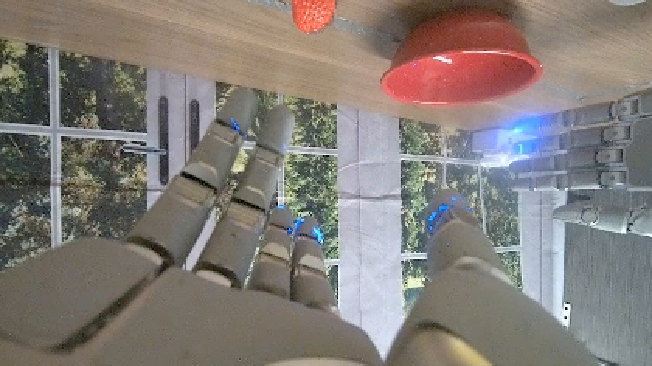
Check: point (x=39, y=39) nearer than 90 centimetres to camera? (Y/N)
Y
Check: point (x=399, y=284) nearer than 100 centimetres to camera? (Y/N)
Y
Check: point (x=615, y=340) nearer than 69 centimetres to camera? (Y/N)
N
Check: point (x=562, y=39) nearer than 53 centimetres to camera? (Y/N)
Y
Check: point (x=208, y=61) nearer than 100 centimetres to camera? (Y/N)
Y
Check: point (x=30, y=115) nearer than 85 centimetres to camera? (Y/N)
Y
